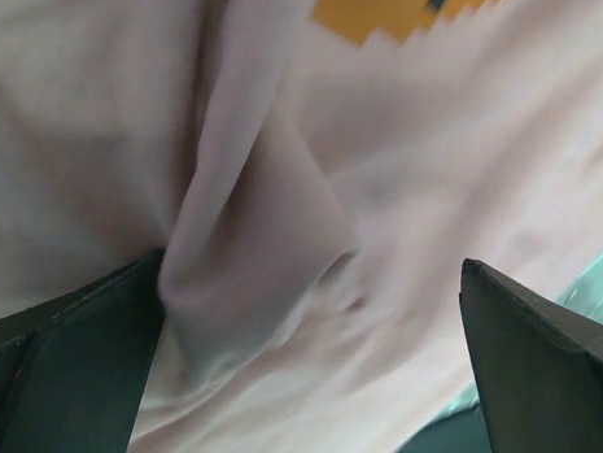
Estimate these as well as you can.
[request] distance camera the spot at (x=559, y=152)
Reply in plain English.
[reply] Roughly 22.2 cm from the viewpoint.
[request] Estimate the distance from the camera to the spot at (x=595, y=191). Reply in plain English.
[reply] Roughly 25.4 cm.
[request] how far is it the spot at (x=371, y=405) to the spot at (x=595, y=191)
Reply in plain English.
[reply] Close to 16.1 cm.
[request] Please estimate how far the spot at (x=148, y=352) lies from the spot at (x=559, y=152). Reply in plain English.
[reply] The distance is about 19.0 cm.
